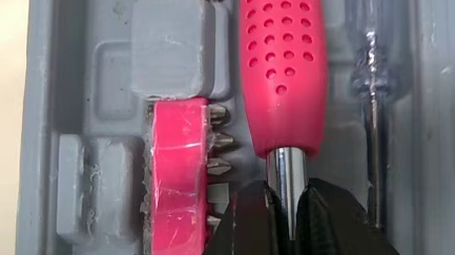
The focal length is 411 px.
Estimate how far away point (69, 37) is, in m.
0.129
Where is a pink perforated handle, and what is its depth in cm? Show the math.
Location: (281, 32)
Edges: (240, 31), (324, 27)
Apparent span = √((324 − 240)² + (31 − 27)²) = 84 px
Actual span ≈ 2.2 cm
Distance from the camera = focal length × actual span ÷ apparent span = 411 × 2.2 ÷ 84 = 10.8 cm
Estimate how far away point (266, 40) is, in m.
0.104
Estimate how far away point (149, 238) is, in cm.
12.3
